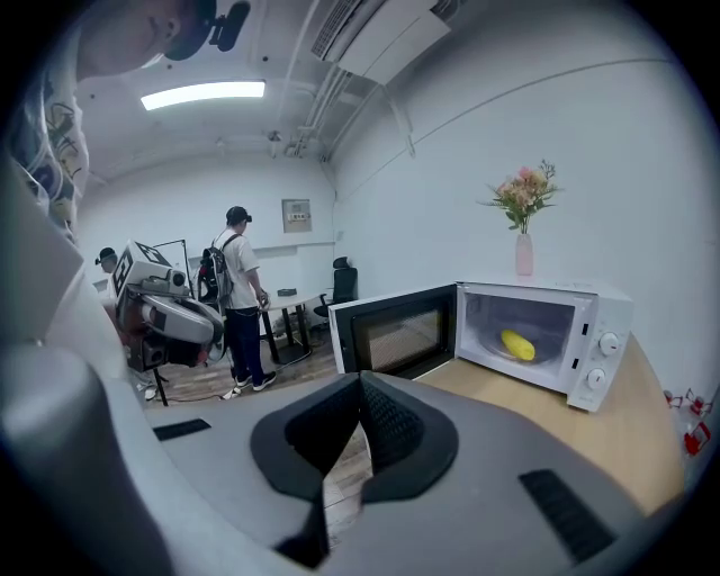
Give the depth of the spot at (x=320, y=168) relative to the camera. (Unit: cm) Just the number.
261.9

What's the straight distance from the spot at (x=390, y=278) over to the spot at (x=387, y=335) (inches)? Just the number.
59.8

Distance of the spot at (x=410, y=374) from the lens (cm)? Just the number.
40.8

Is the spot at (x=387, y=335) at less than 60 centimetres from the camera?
Yes.

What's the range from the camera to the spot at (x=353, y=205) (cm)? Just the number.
226.1

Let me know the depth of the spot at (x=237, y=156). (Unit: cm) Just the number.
192.8

